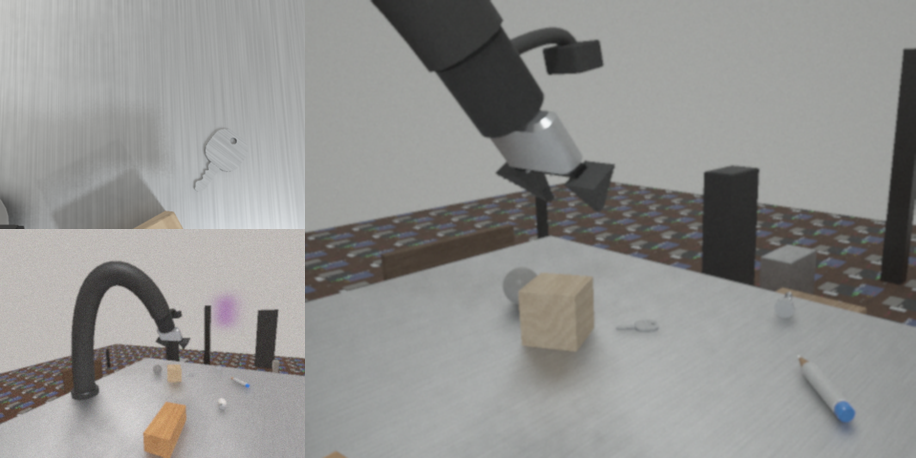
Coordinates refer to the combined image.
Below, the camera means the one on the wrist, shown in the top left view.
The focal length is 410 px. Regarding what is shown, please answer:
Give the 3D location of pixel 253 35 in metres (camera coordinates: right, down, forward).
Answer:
(0.063, -0.049, 0.255)

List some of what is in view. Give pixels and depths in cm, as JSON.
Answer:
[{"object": "key", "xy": [222, 155], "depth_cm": 23.5}]

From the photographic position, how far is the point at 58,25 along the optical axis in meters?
0.252

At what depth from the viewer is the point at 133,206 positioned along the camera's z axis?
229 mm

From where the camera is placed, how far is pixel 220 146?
23.6 cm

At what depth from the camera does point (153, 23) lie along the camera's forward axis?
0.254 m

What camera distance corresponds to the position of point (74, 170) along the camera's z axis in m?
0.232

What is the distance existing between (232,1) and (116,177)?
0.131m

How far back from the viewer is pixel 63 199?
0.228 meters

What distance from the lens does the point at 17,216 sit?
22.5 centimetres

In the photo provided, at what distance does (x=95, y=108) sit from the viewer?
0.790ft

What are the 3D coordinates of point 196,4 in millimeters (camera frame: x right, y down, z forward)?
(27, -69, 259)
